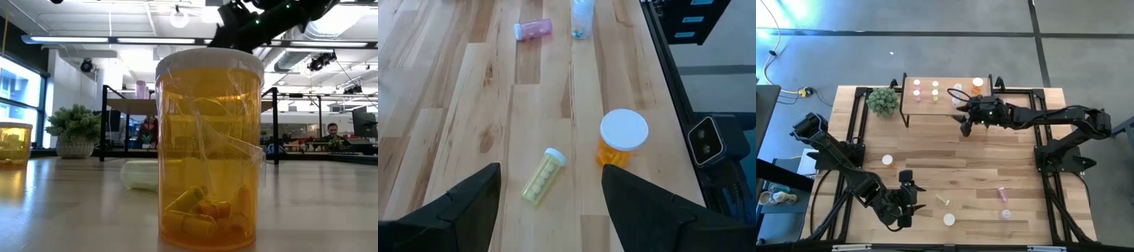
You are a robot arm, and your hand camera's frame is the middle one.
Query: I'd like to know the vertical offset, gripper frame, from my fingers' line to the pink bottle @ 533,29.
Result: 8 centimeters up
Query: Tell me the sideways distance I'd have to cover to line up with the orange bottle @ 621,140.
Result: 7 centimeters to the right
Query: In the photo, does the pink bottle @ 533,29 appear to the left of the hand?
Result: Yes
